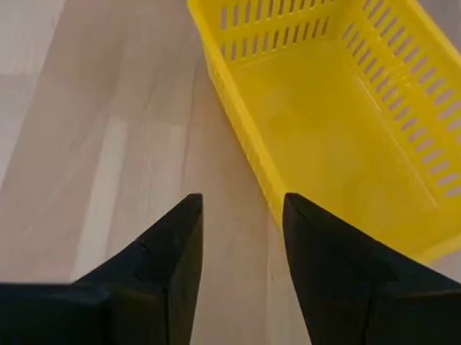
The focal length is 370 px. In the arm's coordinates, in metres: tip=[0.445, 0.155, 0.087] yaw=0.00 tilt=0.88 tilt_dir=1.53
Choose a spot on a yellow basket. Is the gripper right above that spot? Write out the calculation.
Yellow basket: pixel (376, 120)
Going straight down, the gripper lands at: (220, 268)
Gap right in the image: about 0.096 m
Gap up in the image: about 0.085 m
Image right, in the arm's axes = (cos(yaw), sin(yaw)) = (cos(0.00), sin(0.00)) = (1.000, 0.000)
Image up, in the arm's axes = (-sin(yaw), cos(yaw)) = (0.000, 1.000)
Move = gap right * image right + gap up * image up = 0.096 * (1.000, 0.000) + 0.085 * (0.000, 1.000) = (0.096, 0.085) m
New position = tip + move = (0.445, 0.155) + (0.096, 0.085) = (0.541, 0.240) m
Distance to move = sqrt(0.096^2 + 0.085^2) = 0.128 m
Lined up (within 0.02 m)? 0.128 >= 0.02, so no
